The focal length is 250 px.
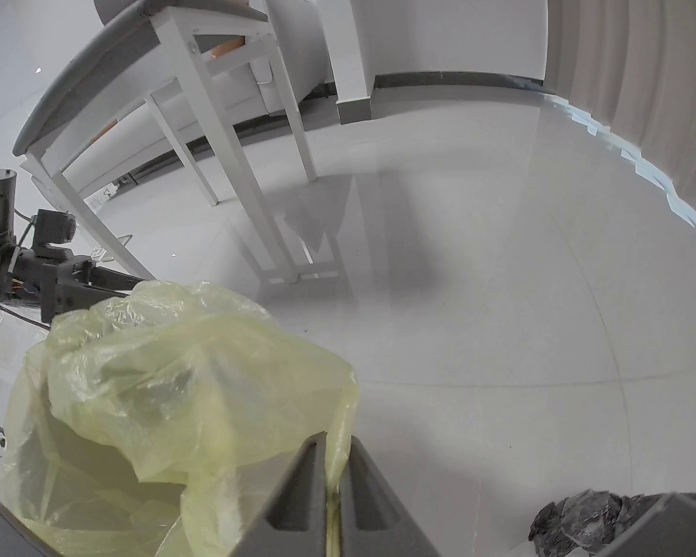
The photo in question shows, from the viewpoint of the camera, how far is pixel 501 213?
18.54 inches

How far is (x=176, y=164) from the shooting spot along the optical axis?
126.7cm

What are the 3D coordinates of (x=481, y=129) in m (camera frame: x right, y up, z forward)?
(0.487, 0.550, 0.783)

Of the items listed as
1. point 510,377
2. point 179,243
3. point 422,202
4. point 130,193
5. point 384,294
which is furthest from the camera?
point 130,193

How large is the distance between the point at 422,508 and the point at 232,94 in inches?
52.20

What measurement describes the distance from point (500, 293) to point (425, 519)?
32.5 cm

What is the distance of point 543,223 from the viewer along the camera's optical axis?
0.436 m

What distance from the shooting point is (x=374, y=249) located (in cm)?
45.6

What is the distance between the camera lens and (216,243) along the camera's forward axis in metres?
0.577

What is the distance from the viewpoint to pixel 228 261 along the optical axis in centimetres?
51.9

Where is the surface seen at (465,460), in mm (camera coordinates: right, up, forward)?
(138, -199, 220)

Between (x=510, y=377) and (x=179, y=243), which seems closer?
(x=510, y=377)

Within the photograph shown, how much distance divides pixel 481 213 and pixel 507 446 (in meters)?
0.425

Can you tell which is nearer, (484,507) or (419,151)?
(484,507)

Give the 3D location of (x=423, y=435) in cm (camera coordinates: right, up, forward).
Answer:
(9.1, -17.9, 24.8)

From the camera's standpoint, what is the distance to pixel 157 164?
1.366 meters

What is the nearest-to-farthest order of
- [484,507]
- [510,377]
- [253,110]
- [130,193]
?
[484,507], [510,377], [253,110], [130,193]

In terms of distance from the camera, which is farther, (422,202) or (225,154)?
(422,202)

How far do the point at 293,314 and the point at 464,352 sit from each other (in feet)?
0.861

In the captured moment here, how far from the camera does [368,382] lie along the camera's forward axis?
30.2 centimetres

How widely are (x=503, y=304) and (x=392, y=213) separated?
0.286 m

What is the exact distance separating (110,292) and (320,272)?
32.1cm

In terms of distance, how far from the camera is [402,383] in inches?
11.55
